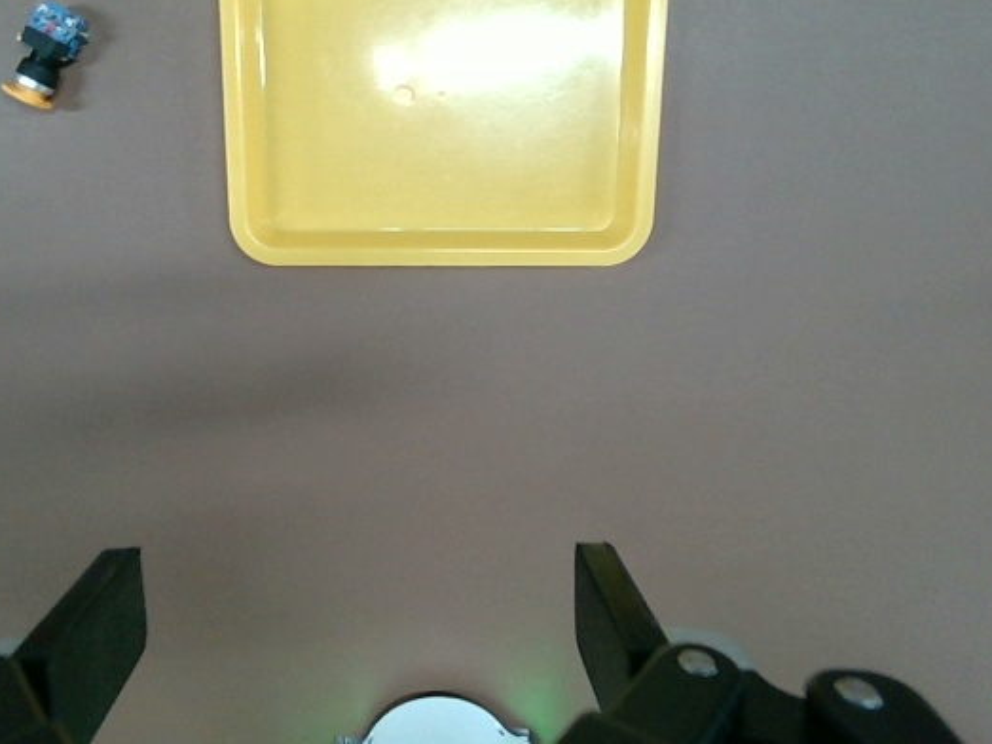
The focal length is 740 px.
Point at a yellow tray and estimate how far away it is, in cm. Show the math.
Position in the image: (444, 71)
Edges: (224, 86), (661, 86)
Size in the image = 661 - 224 = 437 px
Actual size ≈ 33.2 cm
Distance from the camera = focal length · actual size / size in the image = 740 · 33.2 / 437 = 56.2 cm
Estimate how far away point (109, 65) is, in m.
0.580
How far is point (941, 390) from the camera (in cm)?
62.7
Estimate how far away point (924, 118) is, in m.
0.579
